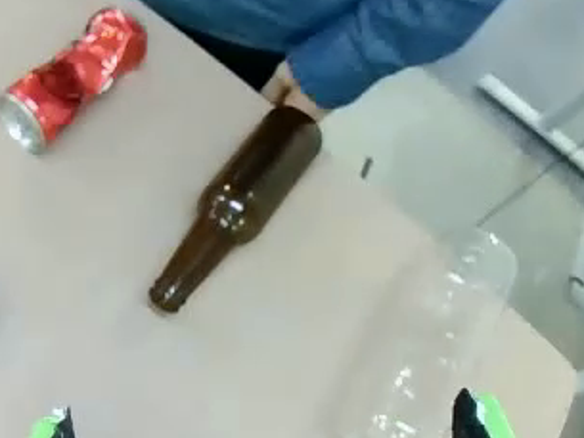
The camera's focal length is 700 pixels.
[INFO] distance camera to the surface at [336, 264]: 0.551 meters
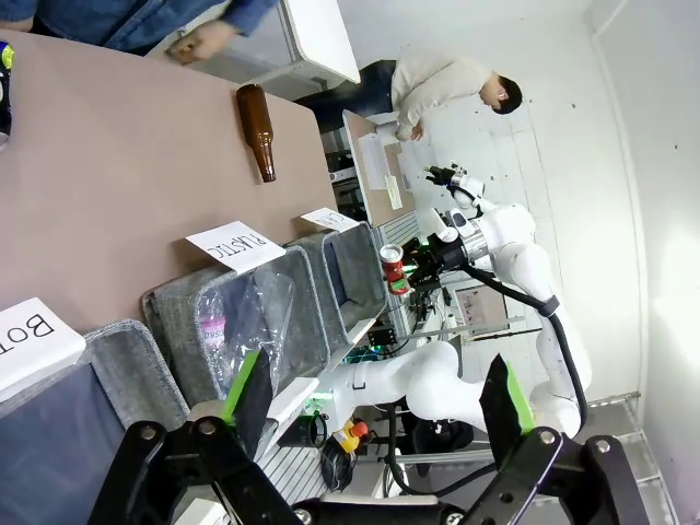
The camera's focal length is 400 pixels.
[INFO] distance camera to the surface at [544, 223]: 2.617 meters
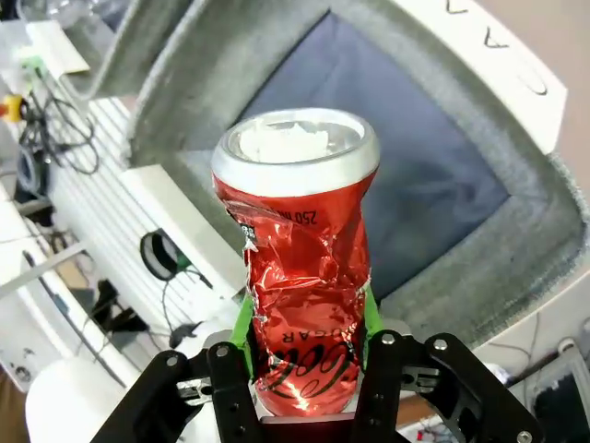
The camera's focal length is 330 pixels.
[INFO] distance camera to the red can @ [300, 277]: 0.107 meters
